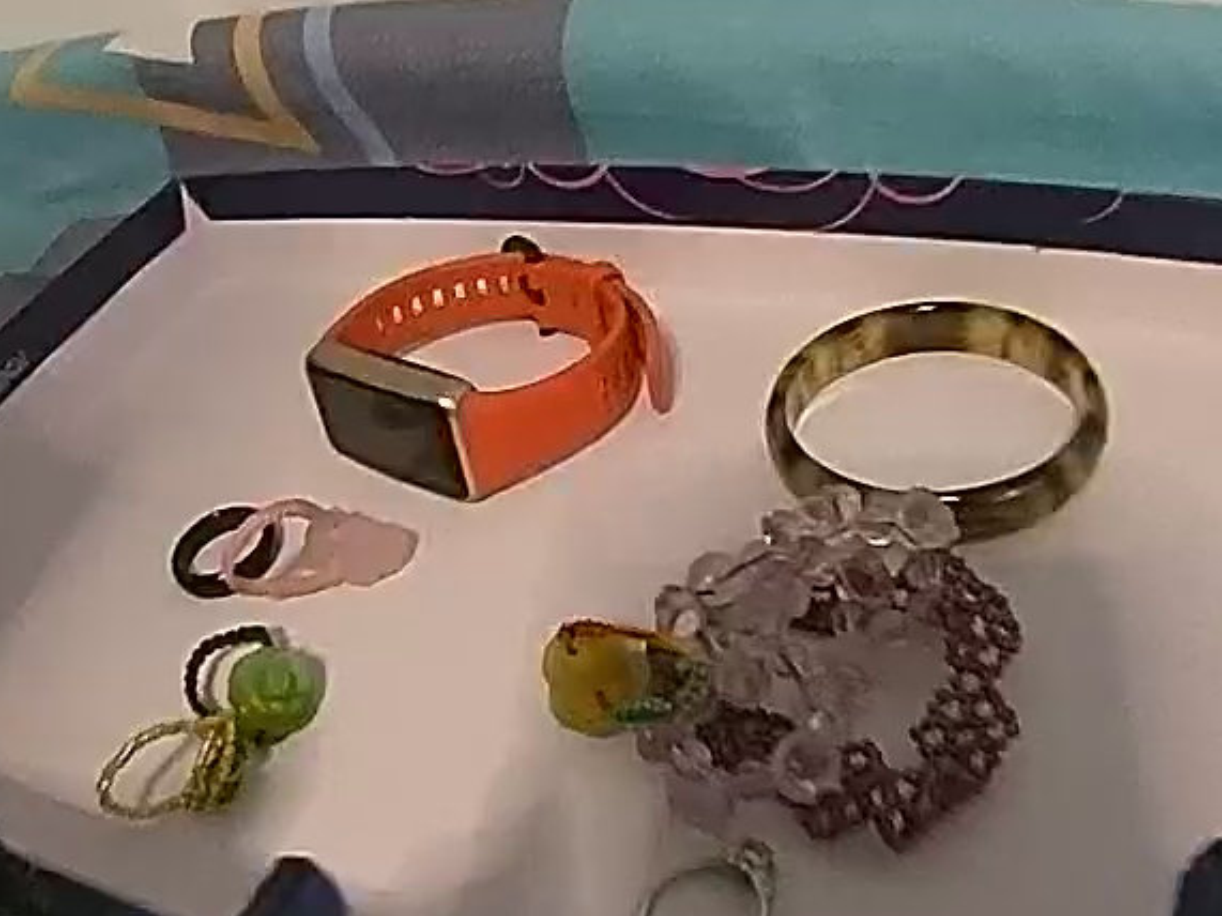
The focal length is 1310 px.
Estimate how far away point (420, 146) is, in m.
0.371
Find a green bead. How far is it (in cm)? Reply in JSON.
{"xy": [275, 694], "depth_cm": 20.1}
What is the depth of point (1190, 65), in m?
0.281
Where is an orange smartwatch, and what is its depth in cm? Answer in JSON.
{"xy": [418, 422], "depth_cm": 23.3}
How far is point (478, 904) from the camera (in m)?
0.178
